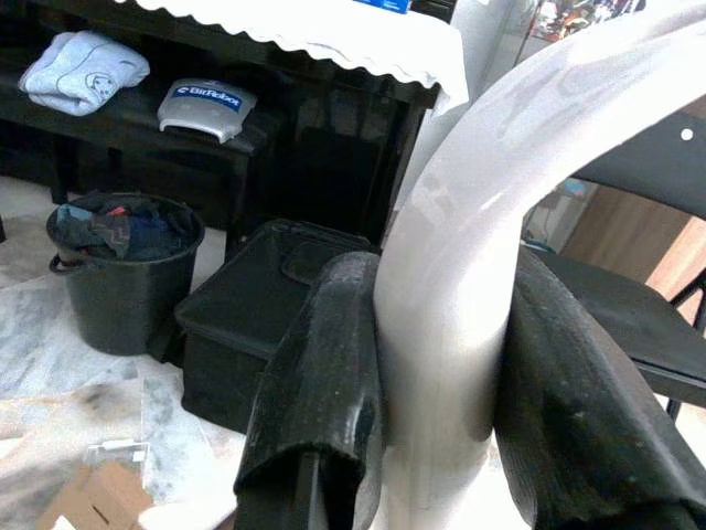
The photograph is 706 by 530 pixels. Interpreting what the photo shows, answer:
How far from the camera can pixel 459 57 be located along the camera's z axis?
2.917 feet

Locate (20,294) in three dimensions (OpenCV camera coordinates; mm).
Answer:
(-766, 89, 1015)

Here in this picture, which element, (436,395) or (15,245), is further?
(15,245)

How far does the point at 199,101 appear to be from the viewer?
0.934 metres

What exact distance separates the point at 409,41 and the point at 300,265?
0.507 meters

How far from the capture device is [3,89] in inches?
34.95

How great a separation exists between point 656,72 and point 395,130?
109.1 centimetres

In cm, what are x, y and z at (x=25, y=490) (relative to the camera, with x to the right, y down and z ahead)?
(-52.9, 37.7, 71.4)

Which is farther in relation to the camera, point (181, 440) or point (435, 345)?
point (181, 440)

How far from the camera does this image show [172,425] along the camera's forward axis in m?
0.852

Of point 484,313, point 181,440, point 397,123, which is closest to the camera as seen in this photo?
point 484,313

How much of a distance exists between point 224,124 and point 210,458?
0.650m

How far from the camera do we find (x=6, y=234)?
3.808ft

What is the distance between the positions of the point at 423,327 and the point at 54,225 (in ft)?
3.203

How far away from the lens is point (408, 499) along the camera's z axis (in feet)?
0.268

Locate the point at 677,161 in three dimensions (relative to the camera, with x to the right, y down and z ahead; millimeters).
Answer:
(634, -184, 882)

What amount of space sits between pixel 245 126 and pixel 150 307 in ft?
1.394

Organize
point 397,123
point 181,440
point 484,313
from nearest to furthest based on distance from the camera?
point 484,313, point 181,440, point 397,123

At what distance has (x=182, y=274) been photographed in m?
0.904

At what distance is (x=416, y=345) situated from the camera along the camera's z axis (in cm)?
6.3

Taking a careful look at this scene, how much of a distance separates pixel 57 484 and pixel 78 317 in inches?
12.46

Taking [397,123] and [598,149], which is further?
[397,123]

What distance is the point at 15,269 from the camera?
3.510ft
